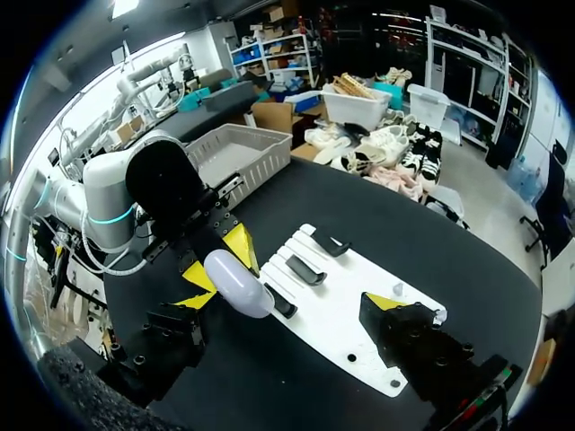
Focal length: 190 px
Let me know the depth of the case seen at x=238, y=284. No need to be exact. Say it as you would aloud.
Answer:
eleven centimetres
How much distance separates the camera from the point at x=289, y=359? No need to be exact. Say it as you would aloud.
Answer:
twenty-two centimetres
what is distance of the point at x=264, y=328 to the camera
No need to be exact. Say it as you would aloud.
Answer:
twenty-six centimetres
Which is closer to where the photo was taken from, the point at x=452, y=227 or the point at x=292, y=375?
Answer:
the point at x=292, y=375
